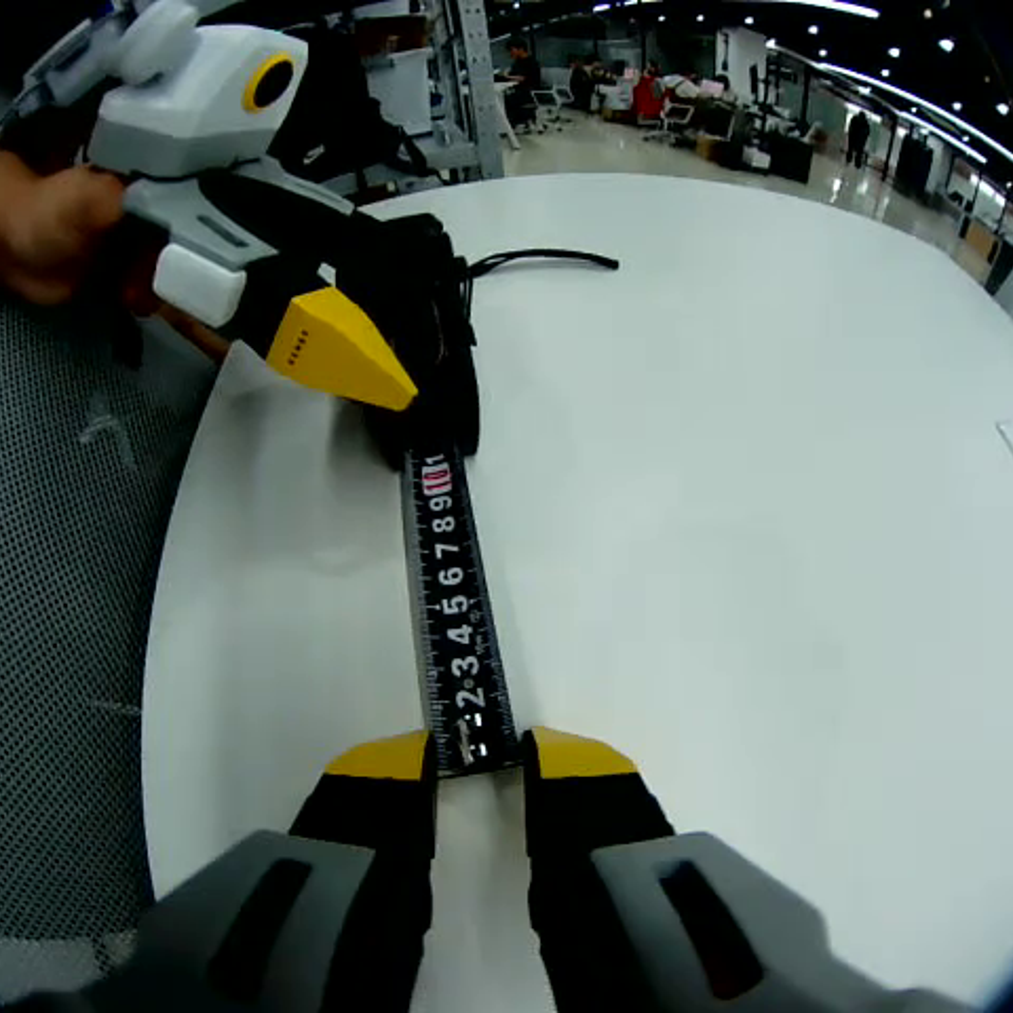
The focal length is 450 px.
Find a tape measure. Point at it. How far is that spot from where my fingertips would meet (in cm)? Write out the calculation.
Where the fingertips would meet: pixel (498, 725), depth ≈ 12.5 cm
Tape measure: pixel (465, 691), depth ≈ 12.1 cm
Ahead = object depth − fingertip depth = 12.1 − 12.5 = -0.4 cm
Right of the fingertips ≈ -1.0 cm
Down from the fingertips ≈ -1.3 cm
Distance = √(ahead² + right² + down²) = √((-0.4)² + (-1.0)² + (-1.3)²) = 1.7 cm
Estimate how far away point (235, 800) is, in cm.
11.9
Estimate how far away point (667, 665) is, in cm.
13.4
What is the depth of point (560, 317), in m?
0.234
